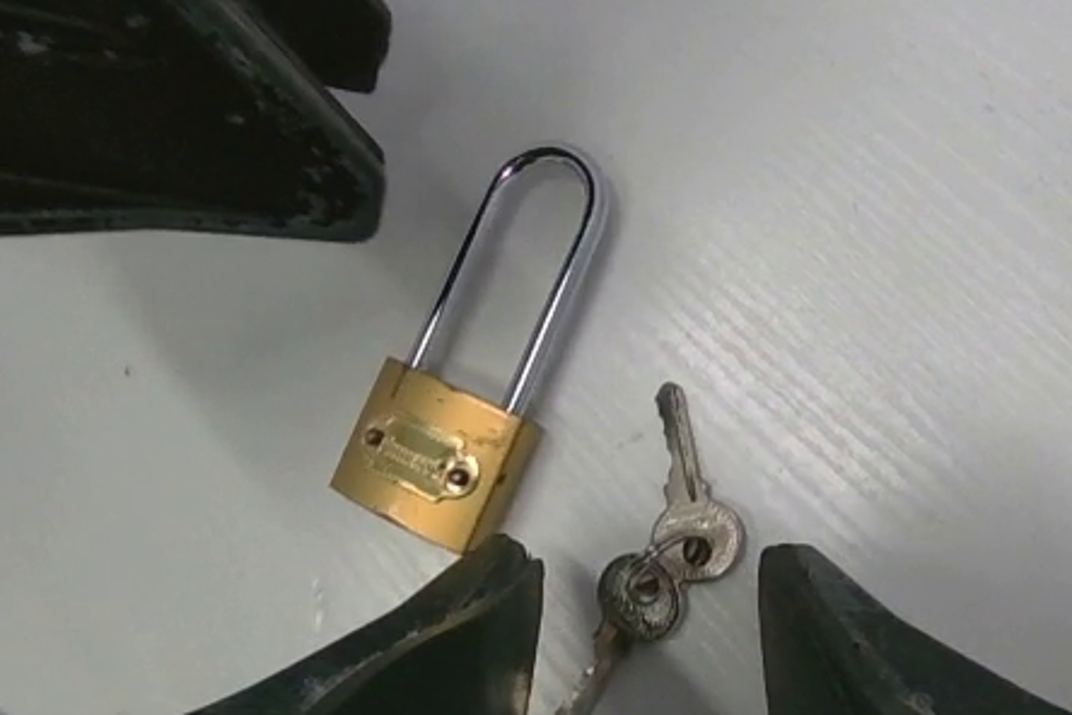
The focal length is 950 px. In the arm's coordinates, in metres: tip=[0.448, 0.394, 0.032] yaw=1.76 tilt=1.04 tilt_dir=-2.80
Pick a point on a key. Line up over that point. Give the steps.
Key: at (708, 525)
Going straight down, the gripper lands at: (662, 560)
Offset right in the image ~ 0.008 m
Offset up in the image ~ 0.006 m
Image right, in the arm's axes = (cos(yaw), sin(yaw)) = (cos(1.76), sin(1.76)) = (-0.188, 0.982)
Image up, in the arm's axes = (-sin(yaw), cos(yaw)) = (-0.982, -0.188)
Move = offset right * image right + offset up * image up = 0.008 * (-0.188, 0.982) + 0.006 * (-0.982, -0.188) = (-0.007, 0.007) m
Goal = tip + move = (0.448, 0.394) + (-0.007, 0.007) = (0.441, 0.401) m
Length of the move = sqrt((-0.007)**2 + 0.007**2) = 0.010 m
Lined up before moving (within 0.02 m)? 0.010 < 0.02, so yes
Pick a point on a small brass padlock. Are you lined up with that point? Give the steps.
Small brass padlock: at (435, 457)
Going straight down, the gripper lands at: (662, 560)
Offset right in the image ~ -0.038 m
Offset up in the image ~ 0.016 m
Image right, in the arm's axes = (cos(yaw), sin(yaw)) = (cos(1.76), sin(1.76)) = (-0.188, 0.982)
Image up, in the arm's axes = (-sin(yaw), cos(yaw)) = (-0.982, -0.188)
Move = offset right * image right + offset up * image up = -0.038 * (-0.188, 0.982) + 0.016 * (-0.982, -0.188) = (-0.009, -0.040) m
Goal = tip + move = (0.448, 0.394) + (-0.009, -0.040) = (0.439, 0.354) m
Length of the move = sqrt((-0.009)**2 + (-0.040)**2) = 0.041 m
Lined up (within 0.02 m)? 0.041 >= 0.02, so no
